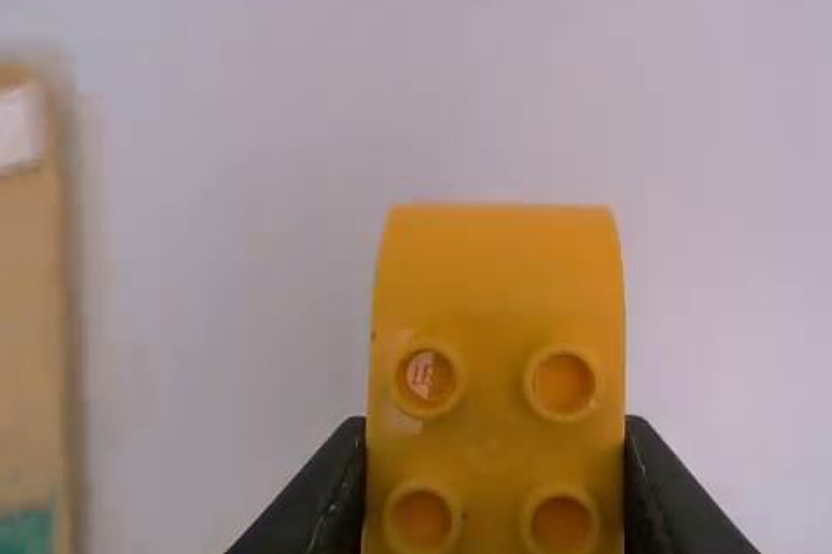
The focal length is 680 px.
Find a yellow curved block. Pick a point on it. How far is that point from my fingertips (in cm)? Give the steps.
Where the fingertips would meet: pixel (485, 457), depth ≈ 9.5 cm
Yellow curved block: pixel (496, 391), depth ≈ 8.6 cm
Ahead = object depth - fingertip depth = 8.6 - 9.5 = -0.9 cm
Right of the fingertips ≈ 0.1 cm
Down from the fingertips ≈ -1.2 cm
Distance = √(ahead² + right² + down²) = √((-0.9)² + 0.1² + (-1.2)²) = 1.5 cm
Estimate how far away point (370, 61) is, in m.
0.29
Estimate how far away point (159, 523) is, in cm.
25.7
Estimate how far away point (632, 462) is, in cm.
7.8
